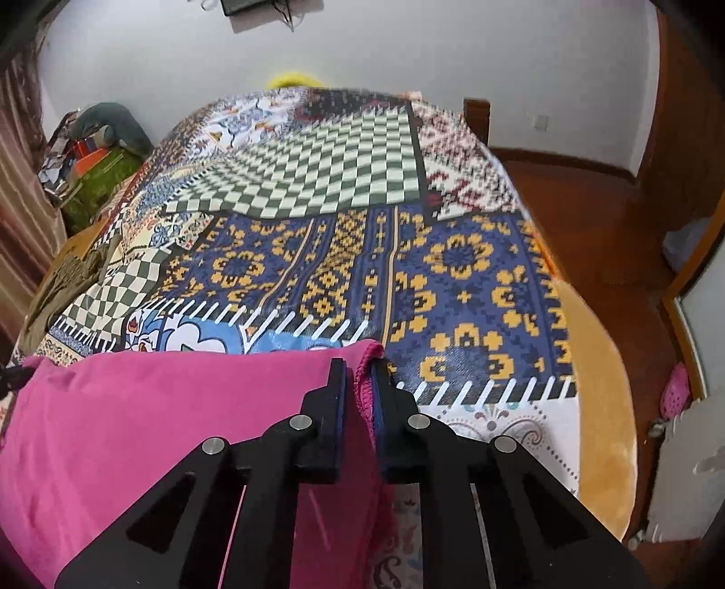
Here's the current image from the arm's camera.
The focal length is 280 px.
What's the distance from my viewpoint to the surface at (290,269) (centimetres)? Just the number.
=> 19.0
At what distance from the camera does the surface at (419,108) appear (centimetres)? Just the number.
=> 30.4
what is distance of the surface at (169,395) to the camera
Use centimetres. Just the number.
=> 12.2
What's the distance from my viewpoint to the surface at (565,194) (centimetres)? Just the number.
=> 103.4
